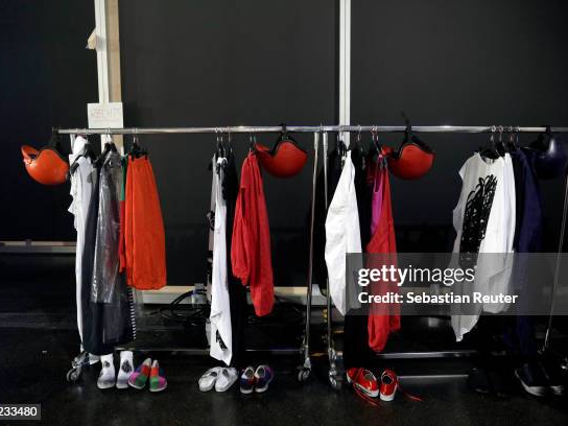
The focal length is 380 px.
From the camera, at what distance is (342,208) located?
1.83 m

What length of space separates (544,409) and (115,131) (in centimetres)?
262

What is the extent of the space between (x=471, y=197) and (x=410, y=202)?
1047 mm

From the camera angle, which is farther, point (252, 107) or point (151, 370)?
point (252, 107)

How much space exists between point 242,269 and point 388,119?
1.85 m

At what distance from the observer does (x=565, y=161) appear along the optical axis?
6.26ft

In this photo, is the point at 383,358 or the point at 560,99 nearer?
the point at 383,358

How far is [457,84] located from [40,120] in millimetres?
4568

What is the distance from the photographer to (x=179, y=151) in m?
3.13

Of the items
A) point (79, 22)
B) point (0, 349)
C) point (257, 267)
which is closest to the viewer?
point (257, 267)

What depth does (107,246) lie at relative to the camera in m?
1.98

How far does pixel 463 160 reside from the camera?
10.00 feet

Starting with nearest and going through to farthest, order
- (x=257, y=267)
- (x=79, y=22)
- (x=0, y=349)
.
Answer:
(x=257, y=267), (x=0, y=349), (x=79, y=22)

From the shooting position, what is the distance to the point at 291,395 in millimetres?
2031

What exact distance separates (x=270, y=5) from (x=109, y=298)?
7.81ft

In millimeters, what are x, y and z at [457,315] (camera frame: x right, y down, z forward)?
(953, 563, 2091)

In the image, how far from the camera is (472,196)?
2.04 metres

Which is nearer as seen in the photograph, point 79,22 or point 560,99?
point 560,99

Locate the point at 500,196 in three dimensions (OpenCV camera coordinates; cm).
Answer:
(106, -8, 186)

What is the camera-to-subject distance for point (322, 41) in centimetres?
295

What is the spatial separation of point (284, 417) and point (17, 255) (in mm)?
4453

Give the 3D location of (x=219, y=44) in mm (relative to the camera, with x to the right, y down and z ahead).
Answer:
(-499, -1311, 2986)

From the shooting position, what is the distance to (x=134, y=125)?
3.09 metres
